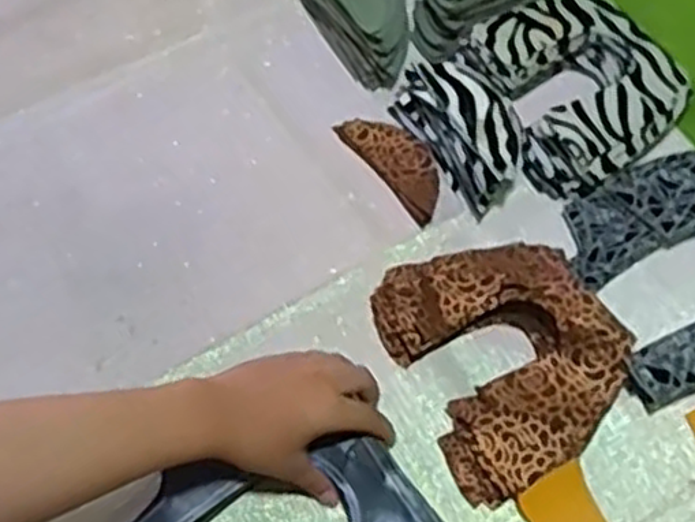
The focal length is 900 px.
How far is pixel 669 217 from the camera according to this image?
710 mm

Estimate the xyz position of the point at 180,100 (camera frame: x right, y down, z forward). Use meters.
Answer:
(-0.146, -0.140, 0.782)

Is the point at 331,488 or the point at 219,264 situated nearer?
the point at 331,488

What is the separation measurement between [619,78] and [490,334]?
23.9cm

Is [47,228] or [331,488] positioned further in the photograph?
[47,228]

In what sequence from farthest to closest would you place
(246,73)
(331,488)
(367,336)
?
1. (246,73)
2. (367,336)
3. (331,488)

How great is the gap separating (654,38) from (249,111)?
0.338 m

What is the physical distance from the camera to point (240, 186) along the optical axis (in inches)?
29.09

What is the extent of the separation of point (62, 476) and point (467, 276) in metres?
0.327

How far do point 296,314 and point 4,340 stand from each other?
0.730 feet

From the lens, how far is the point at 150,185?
29.01 inches

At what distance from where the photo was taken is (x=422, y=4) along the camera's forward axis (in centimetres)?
83.3

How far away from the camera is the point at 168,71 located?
0.800 metres

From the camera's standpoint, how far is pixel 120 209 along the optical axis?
0.727m

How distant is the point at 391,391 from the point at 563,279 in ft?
0.483

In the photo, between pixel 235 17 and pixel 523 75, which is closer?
pixel 523 75

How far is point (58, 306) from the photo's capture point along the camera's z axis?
2.255 ft

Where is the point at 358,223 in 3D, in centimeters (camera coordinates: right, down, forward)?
(0.9, -3.0, 72.6)

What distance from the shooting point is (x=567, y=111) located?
71.5cm

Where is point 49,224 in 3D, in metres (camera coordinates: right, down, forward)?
(-0.241, -0.029, 0.718)

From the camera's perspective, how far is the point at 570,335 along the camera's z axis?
0.643 metres

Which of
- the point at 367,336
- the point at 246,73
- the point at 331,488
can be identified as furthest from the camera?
the point at 246,73

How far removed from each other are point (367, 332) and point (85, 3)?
1.375ft
